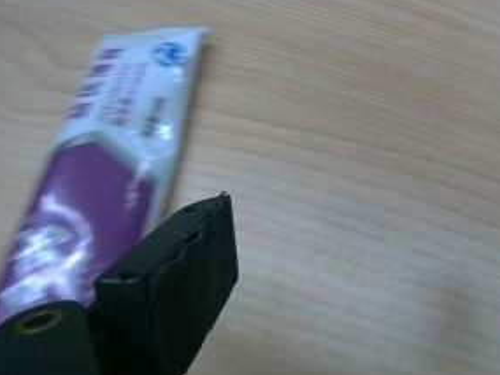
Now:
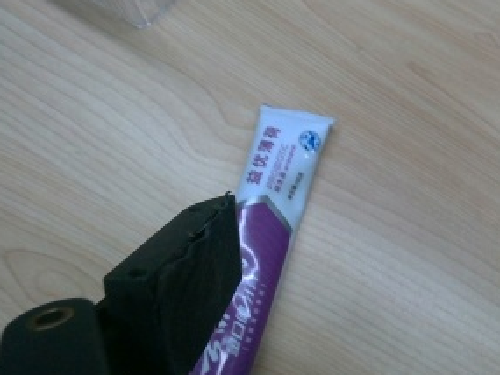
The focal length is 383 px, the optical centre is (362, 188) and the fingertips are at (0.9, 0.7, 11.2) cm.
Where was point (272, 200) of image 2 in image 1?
[110, 138]
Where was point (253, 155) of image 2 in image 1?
[80, 85]
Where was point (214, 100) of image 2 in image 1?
[40, 43]
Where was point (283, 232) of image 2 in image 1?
[130, 179]
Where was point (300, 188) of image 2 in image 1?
[165, 121]
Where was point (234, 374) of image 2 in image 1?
out of view
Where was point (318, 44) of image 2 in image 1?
out of view
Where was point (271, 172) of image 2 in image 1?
[105, 100]
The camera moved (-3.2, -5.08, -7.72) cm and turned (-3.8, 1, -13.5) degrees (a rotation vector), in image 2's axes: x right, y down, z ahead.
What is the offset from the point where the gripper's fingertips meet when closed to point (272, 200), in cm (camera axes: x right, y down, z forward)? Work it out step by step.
Same point in image 1: (110, 138)
Lens distortion: small
Corrected for the turn = (110, 138) rotated by (3.8, -1, 13.5) degrees = (118, 51)
Disparity in x = 118 - 272 = -154 px
Pixels from centre = 118 - 362 = -244 px
Depth = (focal length * move right - pixels from centre * move ahead) / disparity = (383 * (-3.2) - (-244) * (-7.72)) / (-154) = (-1225.6 - 1883.68) / (-154) = -3109.28 / (-154) = 20.2 cm
Right of the camera = (x - centre x) * depth / focal length = (272 - 362) * 20.2 / 383 = -4.7 cm
Down from the camera = (y - centre y) * depth / focal length = (200 - 188) * 20.2 / 383 = 0.6 cm
From the fingertips = (right, down, depth) - fingertips = (-4.7, 0.6, 20.2) - (0.9, 0.7, 11.2) = (-5.6, -0.1, 9.0) cm
Is that point where the fingertips would close? no
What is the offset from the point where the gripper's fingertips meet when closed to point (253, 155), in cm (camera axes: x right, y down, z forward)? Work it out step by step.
Same point in image 1: (80, 85)
Lens distortion: small
Corrected for the turn = (80, 85) rotated by (3.8, -1, 13.5) degrees = (98, -11)
Disparity in y = -11 - 155 = -166 px
Pixels from centre = -11 - 188 = -199 px
Depth = (focal length * move down - pixels from centre * move ahead) / disparity = (383 * (-5.08) - (-199) * (-7.72)) / (-166) = (-1945.64 - 1536.28) / (-166) = -3481.92 / (-166) = 21.0 cm
Right of the camera = (x - centre x) * depth / focal length = (253 - 362) * 21.0 / 383 = -6.0 cm
Down from the camera = (y - centre y) * depth / focal length = (155 - 188) * 21.0 / 383 = -1.8 cm
From the fingertips = (right, down, depth) - fingertips = (-6.0, -1.8, 21.0) - (0.9, 0.7, 11.2) = (-6.9, -2.5, 9.8) cm
Is that point where the fingertips would close? no
